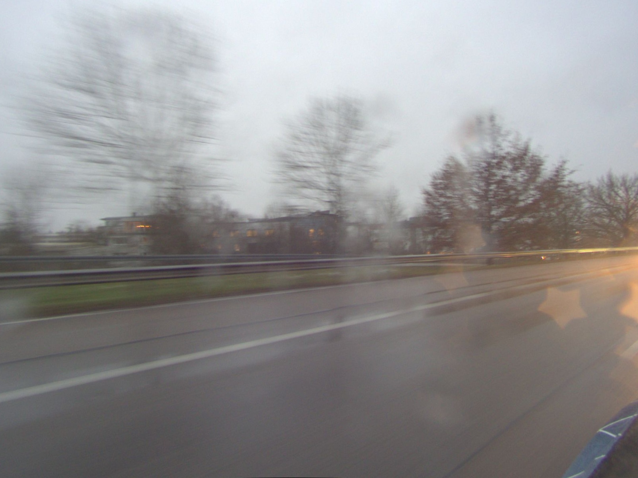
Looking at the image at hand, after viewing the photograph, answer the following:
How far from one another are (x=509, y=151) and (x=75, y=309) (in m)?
38.2

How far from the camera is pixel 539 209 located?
3464 centimetres

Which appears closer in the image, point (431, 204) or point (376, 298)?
point (376, 298)

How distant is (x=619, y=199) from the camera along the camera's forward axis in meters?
56.1

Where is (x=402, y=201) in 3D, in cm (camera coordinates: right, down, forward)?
(1063, -462, 5121)

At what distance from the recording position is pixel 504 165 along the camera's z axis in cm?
3715

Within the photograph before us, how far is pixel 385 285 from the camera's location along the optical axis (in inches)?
481

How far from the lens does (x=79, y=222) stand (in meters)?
26.1

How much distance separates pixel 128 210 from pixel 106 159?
1.86m

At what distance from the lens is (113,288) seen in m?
13.2

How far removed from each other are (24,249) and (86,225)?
5.76 metres

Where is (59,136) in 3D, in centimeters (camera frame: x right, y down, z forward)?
(-670, -254, 979)

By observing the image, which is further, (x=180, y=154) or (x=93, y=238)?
(x=93, y=238)

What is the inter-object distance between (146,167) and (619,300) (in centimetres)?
1392

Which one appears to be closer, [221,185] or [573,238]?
[221,185]

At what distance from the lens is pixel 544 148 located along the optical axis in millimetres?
30474

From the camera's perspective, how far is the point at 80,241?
25.4 meters

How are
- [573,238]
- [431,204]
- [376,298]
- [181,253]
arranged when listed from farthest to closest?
[573,238] > [431,204] > [181,253] > [376,298]

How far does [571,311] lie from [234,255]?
74.3 ft

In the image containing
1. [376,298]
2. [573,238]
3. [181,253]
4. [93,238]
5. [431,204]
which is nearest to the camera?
[376,298]

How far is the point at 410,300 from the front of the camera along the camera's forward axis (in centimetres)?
934

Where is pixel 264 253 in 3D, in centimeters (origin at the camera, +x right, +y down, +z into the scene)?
(-421, 108, 3022)

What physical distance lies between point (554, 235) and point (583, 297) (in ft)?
121
